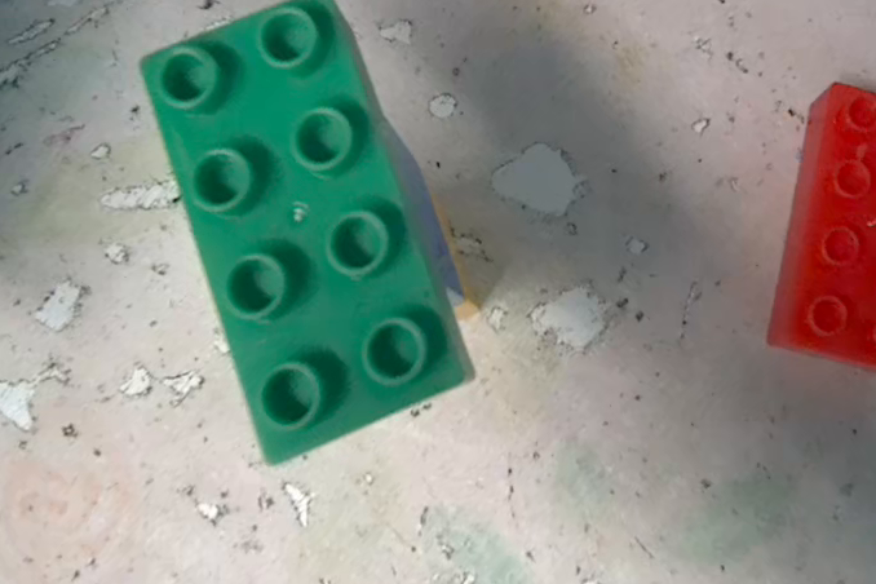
To grasp the green brick @ 310,219, the gripper must open about 3.4 cm.
The camera sees the green brick @ 310,219 at a depth of 13.5 cm.
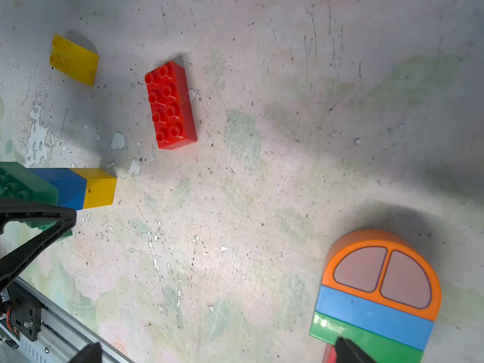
To grasp the blue brick @ 408,329, the gripper must open about 1.8 cm.
The camera sees the blue brick @ 408,329 at a depth of 15.1 cm.
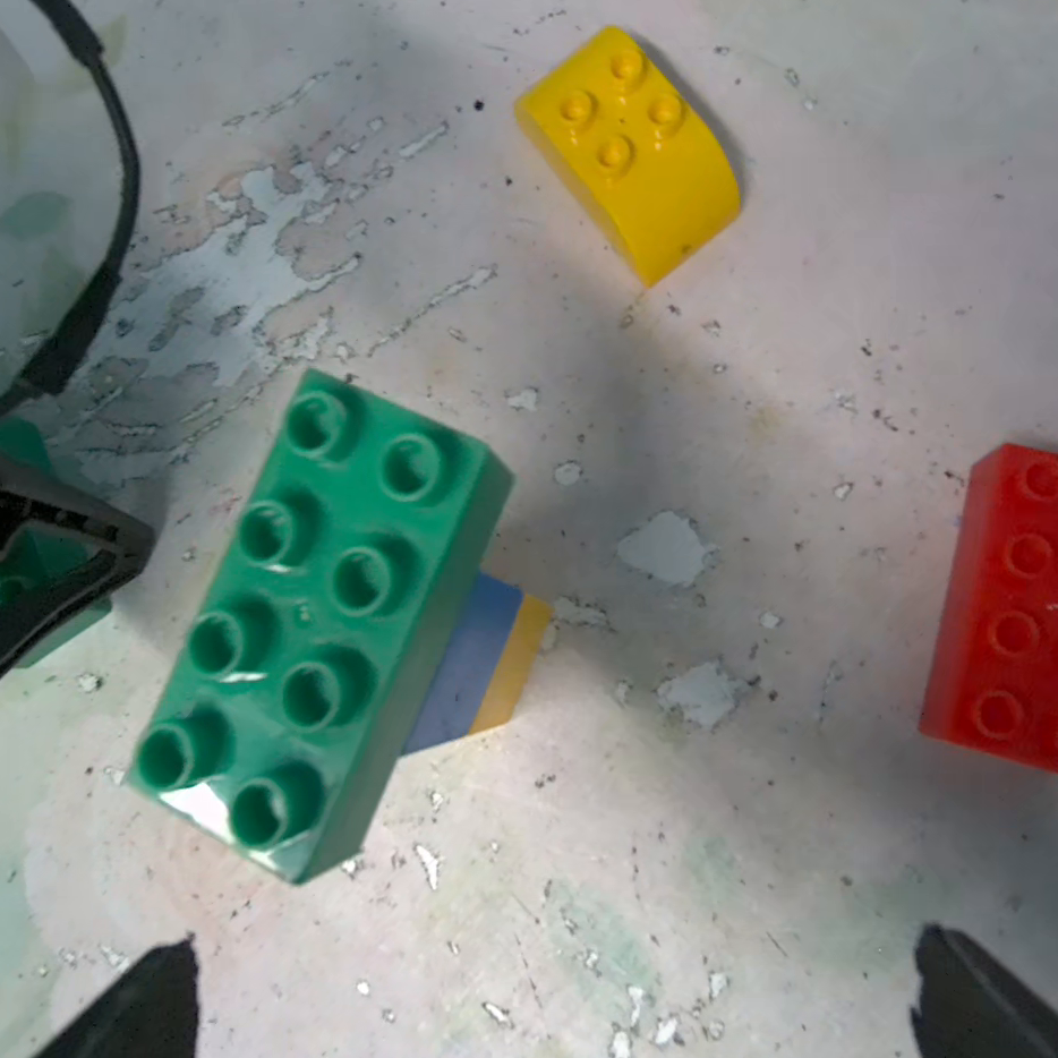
The camera sees the green brick @ 327,616 at a depth of 11.1 cm.
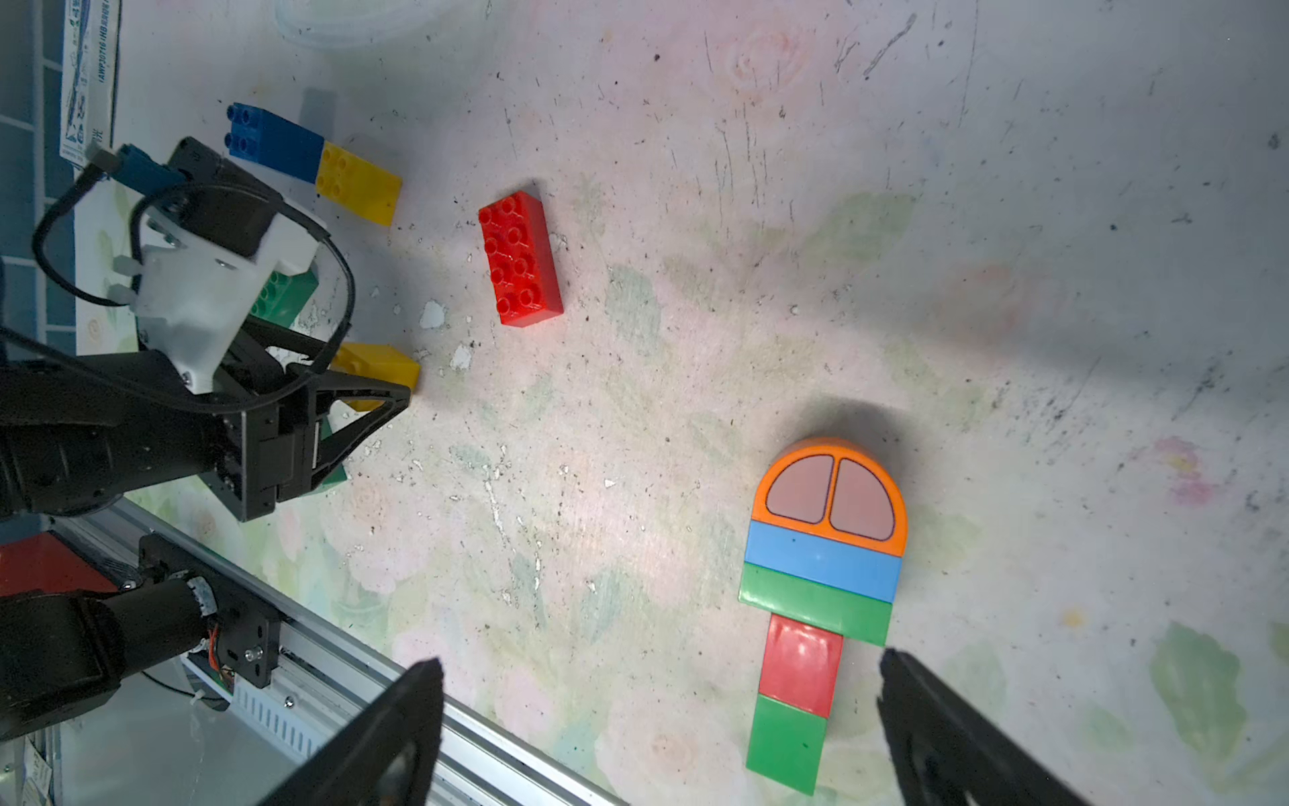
The camera sees the green brick @ 839,611 at a depth of 19.8 cm.
